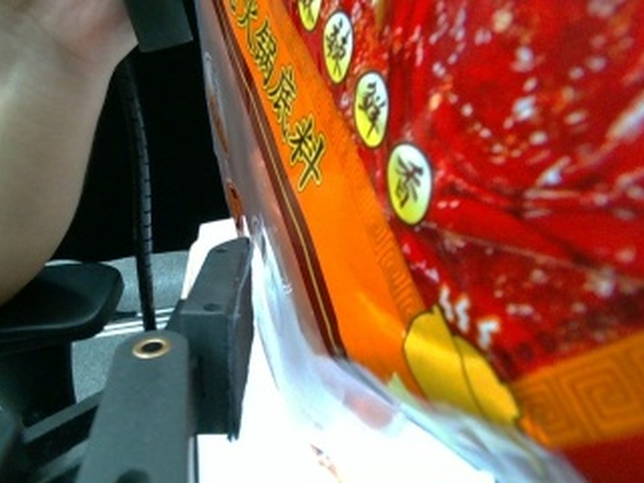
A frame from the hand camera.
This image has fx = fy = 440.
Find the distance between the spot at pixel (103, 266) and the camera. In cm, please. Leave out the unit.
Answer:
39.1
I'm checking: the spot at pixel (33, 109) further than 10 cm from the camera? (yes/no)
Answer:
yes
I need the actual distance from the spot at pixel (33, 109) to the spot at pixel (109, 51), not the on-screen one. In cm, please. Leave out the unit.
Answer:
5.4
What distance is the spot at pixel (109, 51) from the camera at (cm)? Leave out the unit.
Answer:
20.9
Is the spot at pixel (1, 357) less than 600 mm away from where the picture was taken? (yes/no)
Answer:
yes
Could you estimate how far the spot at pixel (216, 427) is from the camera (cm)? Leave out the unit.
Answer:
8.0
